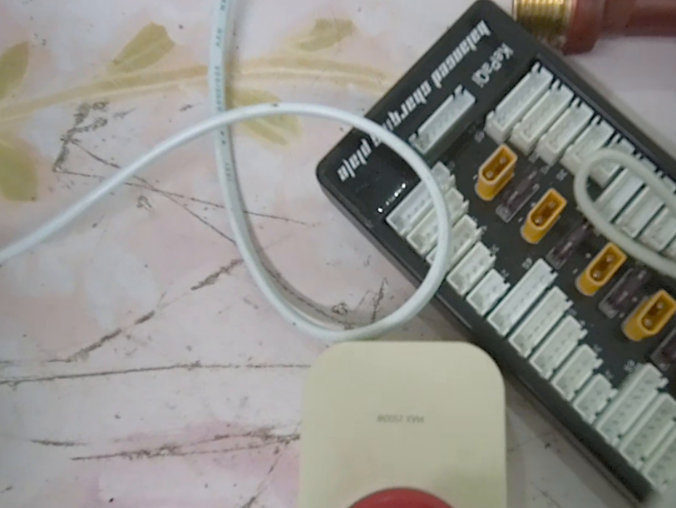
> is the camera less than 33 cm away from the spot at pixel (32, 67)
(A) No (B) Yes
B
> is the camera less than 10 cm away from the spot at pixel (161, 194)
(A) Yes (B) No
B
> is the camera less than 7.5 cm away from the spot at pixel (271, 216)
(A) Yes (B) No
B
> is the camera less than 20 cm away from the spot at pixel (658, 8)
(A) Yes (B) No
A
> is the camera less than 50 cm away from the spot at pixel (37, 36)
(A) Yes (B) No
A
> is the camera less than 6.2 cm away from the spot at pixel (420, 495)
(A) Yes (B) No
B
